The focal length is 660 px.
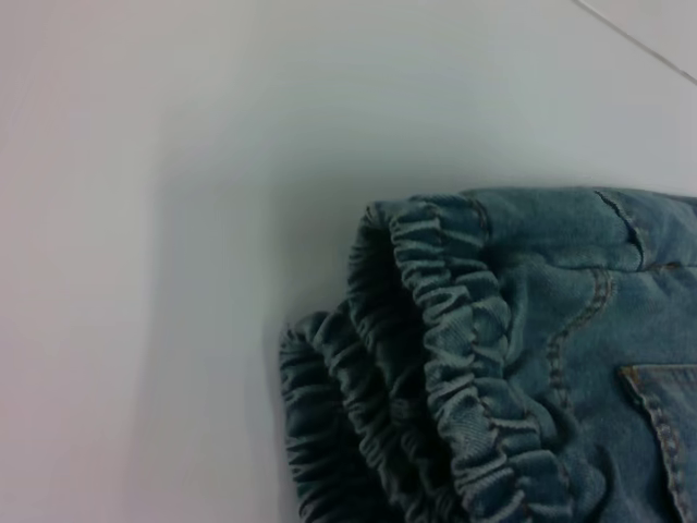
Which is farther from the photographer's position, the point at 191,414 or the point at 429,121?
the point at 429,121

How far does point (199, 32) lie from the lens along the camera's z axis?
0.22 metres

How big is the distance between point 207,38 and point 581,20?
0.24 m

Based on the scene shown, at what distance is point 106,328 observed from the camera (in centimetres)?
17.3

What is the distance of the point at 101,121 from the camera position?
0.625 ft

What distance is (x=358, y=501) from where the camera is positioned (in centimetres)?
18.9

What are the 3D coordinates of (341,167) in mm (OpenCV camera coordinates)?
(0, -35, 237)

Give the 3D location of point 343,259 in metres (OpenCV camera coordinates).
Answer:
(0.001, -0.002, 0.224)

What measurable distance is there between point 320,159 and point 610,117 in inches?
7.70

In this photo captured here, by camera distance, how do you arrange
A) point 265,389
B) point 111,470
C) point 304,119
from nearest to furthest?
1. point 111,470
2. point 265,389
3. point 304,119

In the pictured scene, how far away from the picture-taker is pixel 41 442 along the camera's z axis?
0.16m

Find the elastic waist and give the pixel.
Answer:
(459, 360)

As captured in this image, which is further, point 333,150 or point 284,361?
point 333,150

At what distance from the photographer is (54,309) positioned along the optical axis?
168 millimetres

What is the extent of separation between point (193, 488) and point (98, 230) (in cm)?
7.3

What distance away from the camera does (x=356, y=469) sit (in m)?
0.19

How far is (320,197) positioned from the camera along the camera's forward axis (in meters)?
0.23

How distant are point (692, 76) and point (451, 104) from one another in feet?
0.77
